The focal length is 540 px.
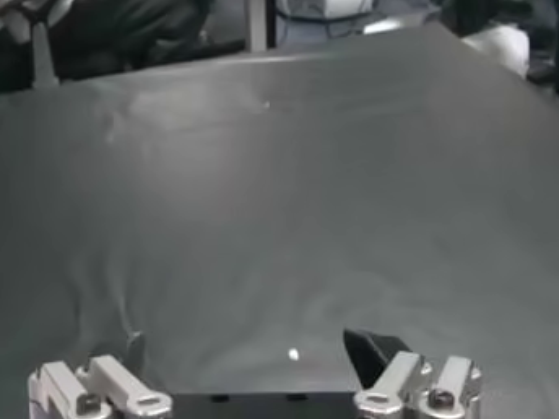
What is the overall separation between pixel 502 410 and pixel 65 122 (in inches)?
16.71

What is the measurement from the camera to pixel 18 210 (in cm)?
40.0

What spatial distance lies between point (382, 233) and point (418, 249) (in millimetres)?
26

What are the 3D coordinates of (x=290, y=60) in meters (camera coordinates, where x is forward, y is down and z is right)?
(0.572, -0.156, 0.010)

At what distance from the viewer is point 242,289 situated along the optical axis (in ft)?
1.104

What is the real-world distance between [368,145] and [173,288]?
209 millimetres

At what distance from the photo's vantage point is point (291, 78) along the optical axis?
54.1 cm

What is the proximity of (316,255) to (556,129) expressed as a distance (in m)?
0.246

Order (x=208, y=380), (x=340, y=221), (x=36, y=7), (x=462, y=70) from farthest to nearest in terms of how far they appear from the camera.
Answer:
(x=36, y=7) > (x=462, y=70) > (x=340, y=221) > (x=208, y=380)

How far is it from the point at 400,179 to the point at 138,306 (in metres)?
0.217

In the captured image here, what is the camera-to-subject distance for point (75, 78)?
1.543 meters

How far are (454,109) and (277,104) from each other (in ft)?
0.512

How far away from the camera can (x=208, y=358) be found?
0.299 metres

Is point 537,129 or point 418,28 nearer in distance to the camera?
point 537,129

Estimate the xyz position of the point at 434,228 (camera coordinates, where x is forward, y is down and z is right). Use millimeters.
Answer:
(377, 13, 104)

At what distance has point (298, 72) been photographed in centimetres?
54.9

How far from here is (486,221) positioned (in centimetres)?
38.0

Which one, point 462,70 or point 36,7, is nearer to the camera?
point 462,70

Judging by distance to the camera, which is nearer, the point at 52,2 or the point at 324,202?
the point at 324,202

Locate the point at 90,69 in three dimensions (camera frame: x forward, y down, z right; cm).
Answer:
(153.0, -41.3, -55.8)

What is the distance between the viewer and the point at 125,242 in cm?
37.0

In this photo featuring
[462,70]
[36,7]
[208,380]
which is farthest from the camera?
[36,7]

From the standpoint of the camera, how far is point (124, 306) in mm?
328
